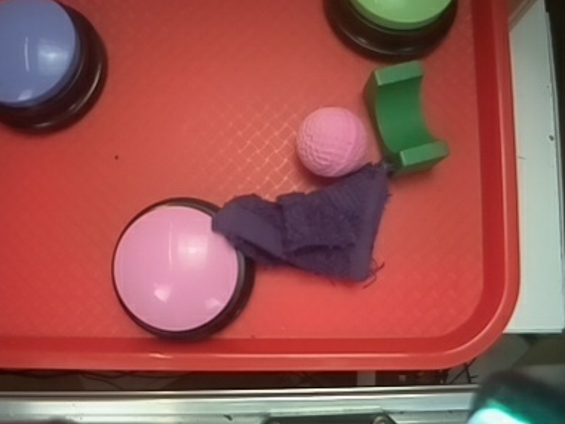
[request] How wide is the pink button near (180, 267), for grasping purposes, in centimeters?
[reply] 6.8 centimeters
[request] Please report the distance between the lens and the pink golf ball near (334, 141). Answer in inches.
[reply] 10.9 inches
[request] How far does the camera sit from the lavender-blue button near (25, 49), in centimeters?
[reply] 28.7 centimeters
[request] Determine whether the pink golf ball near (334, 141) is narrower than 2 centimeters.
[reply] No
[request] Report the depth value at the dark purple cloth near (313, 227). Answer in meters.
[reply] 0.280 meters
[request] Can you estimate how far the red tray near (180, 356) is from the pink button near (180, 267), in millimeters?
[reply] 54 millimeters
